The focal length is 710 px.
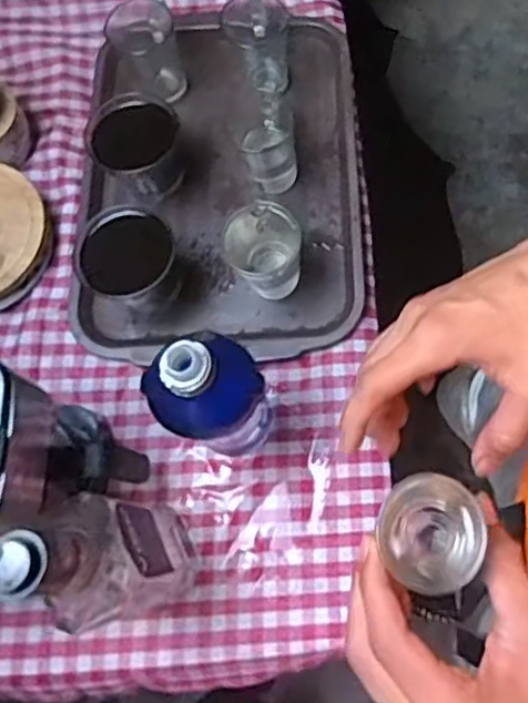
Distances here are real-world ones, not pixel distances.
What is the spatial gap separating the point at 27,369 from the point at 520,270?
542mm

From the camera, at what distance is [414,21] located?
5.022 feet

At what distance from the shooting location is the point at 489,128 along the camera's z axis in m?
1.463

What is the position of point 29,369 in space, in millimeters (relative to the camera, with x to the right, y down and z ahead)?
(-224, 7, 756)

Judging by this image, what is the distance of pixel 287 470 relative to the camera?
28.10 inches

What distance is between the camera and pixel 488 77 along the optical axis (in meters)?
1.493

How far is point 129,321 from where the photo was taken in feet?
2.487

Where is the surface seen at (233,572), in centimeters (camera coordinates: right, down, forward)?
(-2.1, 18.8, 70.0)

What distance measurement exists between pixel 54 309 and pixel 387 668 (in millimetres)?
545

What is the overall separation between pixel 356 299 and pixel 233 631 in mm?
319

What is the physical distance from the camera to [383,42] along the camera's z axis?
1.505m

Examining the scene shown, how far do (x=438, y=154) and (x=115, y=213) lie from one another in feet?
3.116

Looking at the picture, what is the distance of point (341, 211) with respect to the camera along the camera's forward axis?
2.517 ft

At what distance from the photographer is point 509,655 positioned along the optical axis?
0.318m

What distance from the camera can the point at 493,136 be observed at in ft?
4.778

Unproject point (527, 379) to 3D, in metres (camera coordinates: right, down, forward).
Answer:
(0.130, 0.011, 0.342)
